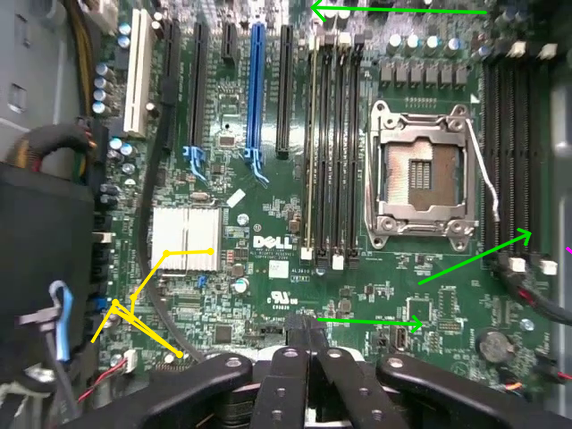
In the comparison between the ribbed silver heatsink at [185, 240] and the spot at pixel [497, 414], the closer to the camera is the spot at pixel [497, 414].
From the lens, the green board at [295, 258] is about 241 millimetres away.
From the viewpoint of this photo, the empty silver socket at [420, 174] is 242 millimetres away.
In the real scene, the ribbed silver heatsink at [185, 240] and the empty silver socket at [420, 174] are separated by 166 millimetres, point to point.
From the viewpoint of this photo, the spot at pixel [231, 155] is 246 millimetres away.
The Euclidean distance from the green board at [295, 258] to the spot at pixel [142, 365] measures 127 millimetres.
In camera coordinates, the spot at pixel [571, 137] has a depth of 232 millimetres.
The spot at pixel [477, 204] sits 241 millimetres from the camera.
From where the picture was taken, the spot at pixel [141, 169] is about 246 millimetres away.
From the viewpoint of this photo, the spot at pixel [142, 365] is 238 millimetres away.
